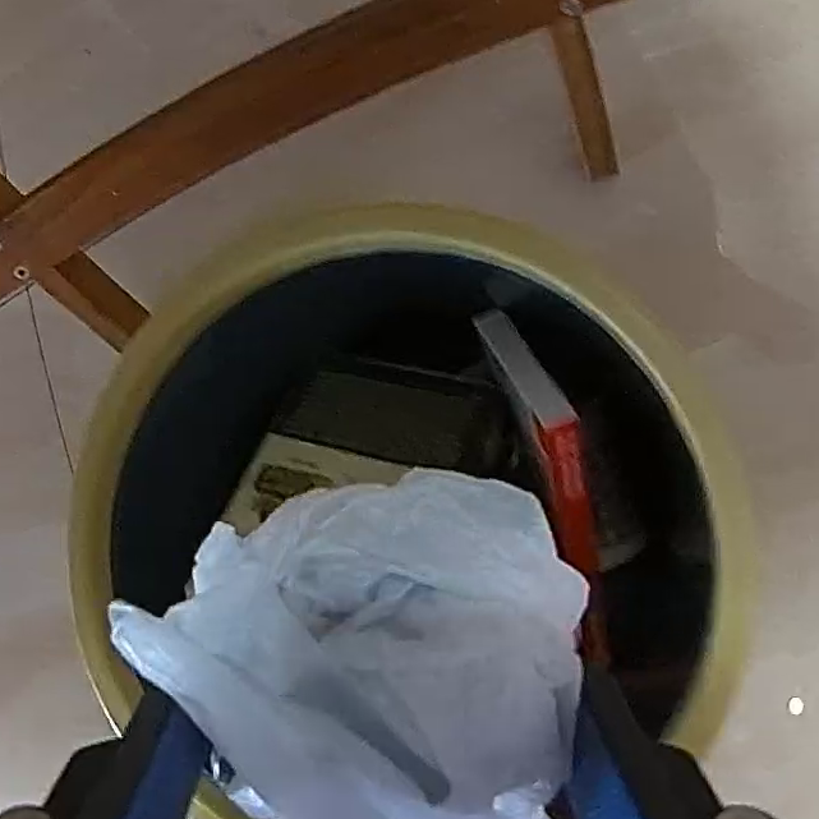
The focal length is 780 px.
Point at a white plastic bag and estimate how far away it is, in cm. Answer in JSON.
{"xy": [373, 654], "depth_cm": 10.6}
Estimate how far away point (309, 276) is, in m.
0.279
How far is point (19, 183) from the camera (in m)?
0.593
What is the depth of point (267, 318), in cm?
29.7
